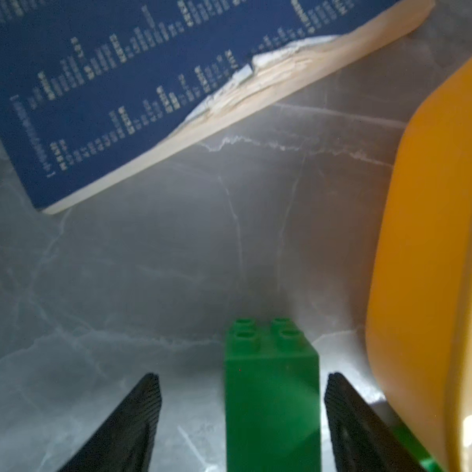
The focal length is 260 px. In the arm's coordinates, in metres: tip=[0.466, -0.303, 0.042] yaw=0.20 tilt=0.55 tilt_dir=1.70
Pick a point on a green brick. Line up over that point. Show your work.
Green brick: at (271, 393)
Going straight down, the gripper lands at: (247, 389)
Error right in the picture ≈ 0.008 m
Error up in the picture ≈ 0.003 m
Picture right, in the arm's axes = (cos(yaw), sin(yaw)) = (cos(0.20), sin(0.20)) = (0.980, 0.199)
Picture up, in the arm's axes = (-sin(yaw), cos(yaw)) = (-0.199, 0.980)
Move = error right × picture right + error up × picture up = 0.008 × (0.980, 0.199) + 0.003 × (-0.199, 0.980) = (0.007, 0.005) m
New position = tip + move = (0.466, -0.303) + (0.007, 0.005) = (0.473, -0.298) m
Distance to move = √(0.007² + 0.005²) = 0.009 m
Already lined up (within 0.02 m)? 0.009 < 0.02, so yes
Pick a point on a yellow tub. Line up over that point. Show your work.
Yellow tub: at (426, 244)
Going straight down, the gripper lands at: (247, 389)
Error right in the picture ≈ 0.052 m
Error up in the picture ≈ 0.048 m
Picture right, in the arm's axes = (cos(yaw), sin(yaw)) = (cos(0.20), sin(0.20)) = (0.980, 0.199)
Picture up, in the arm's axes = (-sin(yaw), cos(yaw)) = (-0.199, 0.980)
Move = error right × picture right + error up × picture up = 0.052 × (0.980, 0.199) + 0.048 × (-0.199, 0.980) = (0.041, 0.057) m
New position = tip + move = (0.466, -0.303) + (0.041, 0.057) = (0.507, -0.246) m
Distance to move = √(0.041² + 0.057²) = 0.070 m
Already lined up (within 0.02 m)? 0.070 ≥ 0.02, so no
